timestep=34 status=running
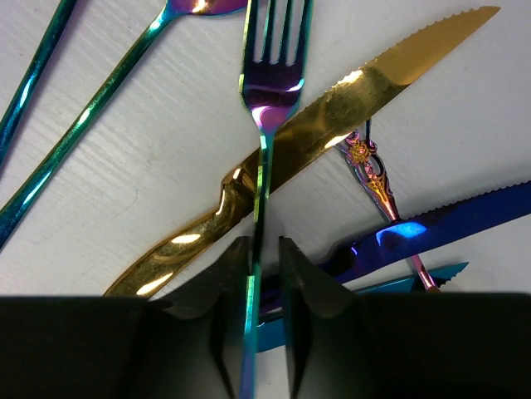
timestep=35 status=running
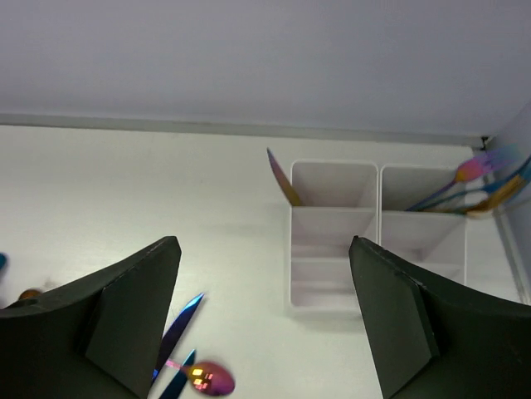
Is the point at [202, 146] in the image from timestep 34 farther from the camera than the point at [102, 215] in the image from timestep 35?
No.
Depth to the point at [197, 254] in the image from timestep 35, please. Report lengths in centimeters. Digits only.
44.2
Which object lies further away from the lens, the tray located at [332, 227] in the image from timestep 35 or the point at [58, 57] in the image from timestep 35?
point at [58, 57] in the image from timestep 35
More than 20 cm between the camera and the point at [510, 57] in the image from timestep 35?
Yes.
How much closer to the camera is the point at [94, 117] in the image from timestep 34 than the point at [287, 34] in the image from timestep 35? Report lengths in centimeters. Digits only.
29.1
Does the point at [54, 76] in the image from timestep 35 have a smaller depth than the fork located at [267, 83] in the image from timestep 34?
No.
